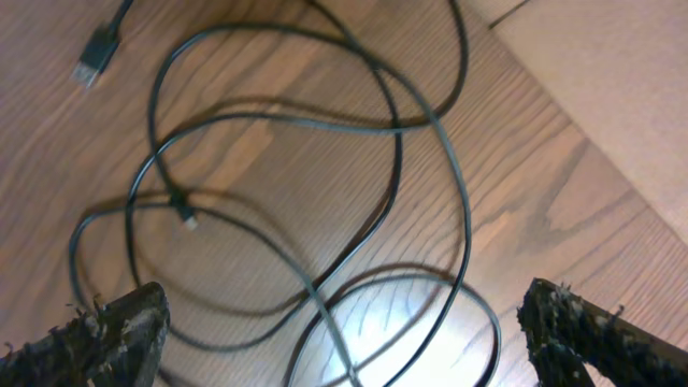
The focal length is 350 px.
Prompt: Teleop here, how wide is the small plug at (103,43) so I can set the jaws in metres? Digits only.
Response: 0.018

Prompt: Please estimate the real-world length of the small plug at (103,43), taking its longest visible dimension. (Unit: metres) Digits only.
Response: 0.042

